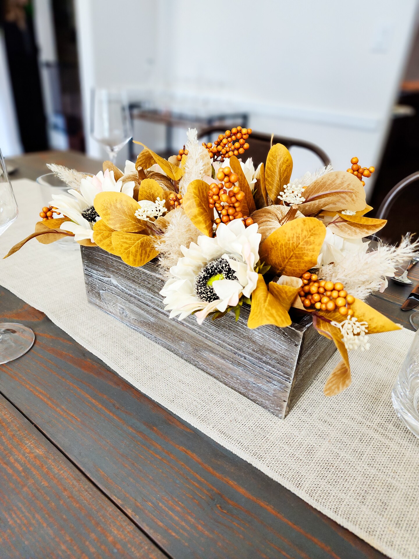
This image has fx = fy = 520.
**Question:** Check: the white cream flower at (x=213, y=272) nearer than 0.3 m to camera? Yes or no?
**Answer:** no

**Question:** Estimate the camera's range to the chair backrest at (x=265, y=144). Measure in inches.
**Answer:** Depth: 53.0 in.

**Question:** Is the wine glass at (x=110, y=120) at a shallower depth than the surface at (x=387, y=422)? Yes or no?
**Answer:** no

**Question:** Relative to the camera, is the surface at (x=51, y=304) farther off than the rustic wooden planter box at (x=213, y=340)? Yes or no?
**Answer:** yes

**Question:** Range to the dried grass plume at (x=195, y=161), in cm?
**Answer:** Depth: 54.3 cm.

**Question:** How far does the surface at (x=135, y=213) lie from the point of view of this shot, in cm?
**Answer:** 55.0 cm or so.

